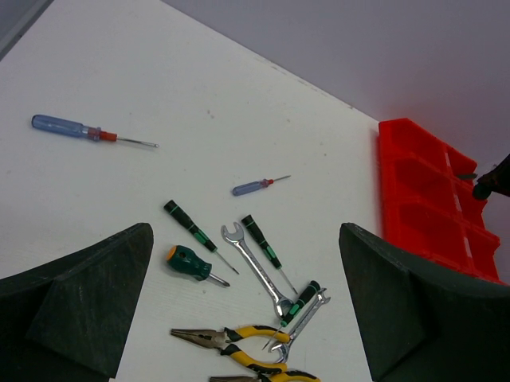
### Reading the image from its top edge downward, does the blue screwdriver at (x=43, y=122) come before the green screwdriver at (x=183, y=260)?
yes

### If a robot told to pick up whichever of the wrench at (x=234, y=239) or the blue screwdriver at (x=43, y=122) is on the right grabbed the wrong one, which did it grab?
the blue screwdriver

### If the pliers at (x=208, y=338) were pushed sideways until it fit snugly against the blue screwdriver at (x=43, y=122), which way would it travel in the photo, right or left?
left

